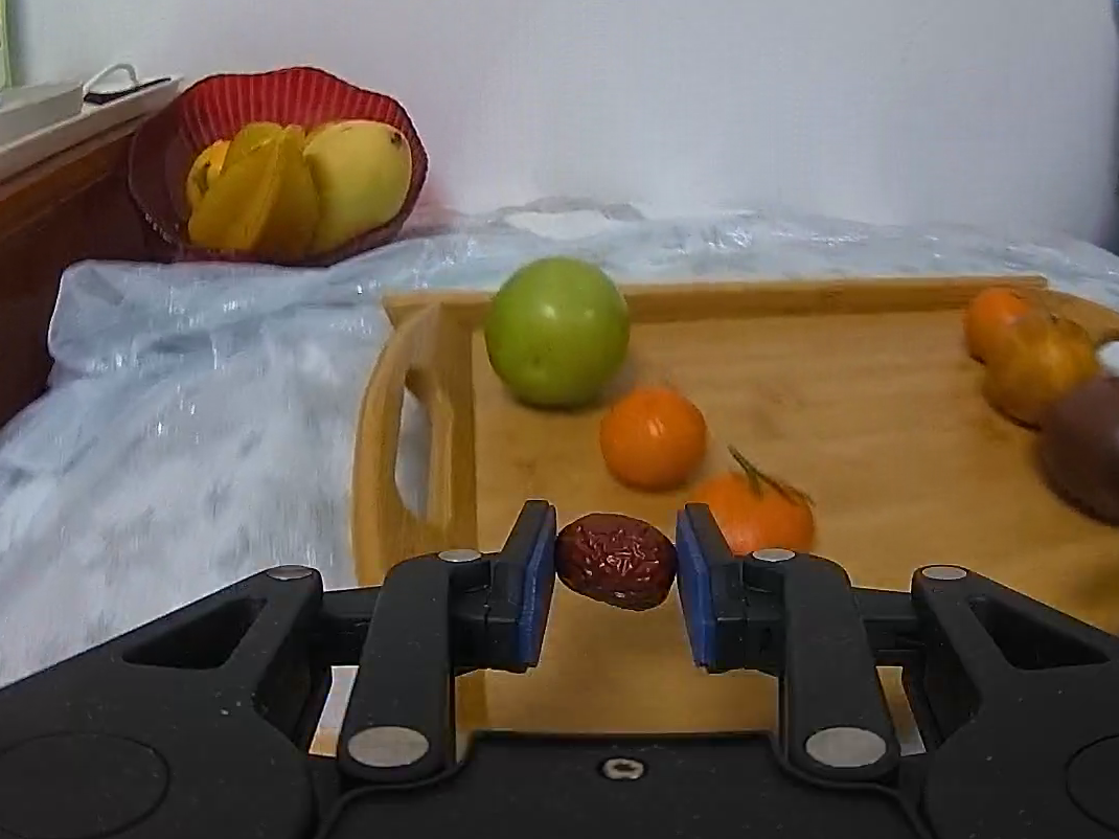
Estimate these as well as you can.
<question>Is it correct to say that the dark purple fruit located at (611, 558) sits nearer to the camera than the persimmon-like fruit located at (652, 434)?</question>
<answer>yes</answer>
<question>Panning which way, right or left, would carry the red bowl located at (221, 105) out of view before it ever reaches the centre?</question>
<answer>right</answer>
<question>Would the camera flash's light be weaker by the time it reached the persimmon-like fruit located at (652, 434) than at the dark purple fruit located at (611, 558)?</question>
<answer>yes</answer>
